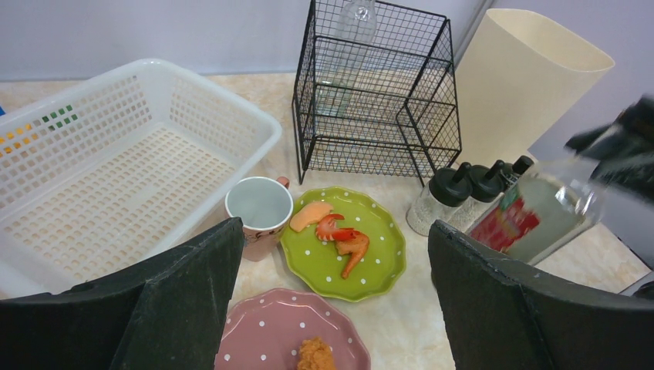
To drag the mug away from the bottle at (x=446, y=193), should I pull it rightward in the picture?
no
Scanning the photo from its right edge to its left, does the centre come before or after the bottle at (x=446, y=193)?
after
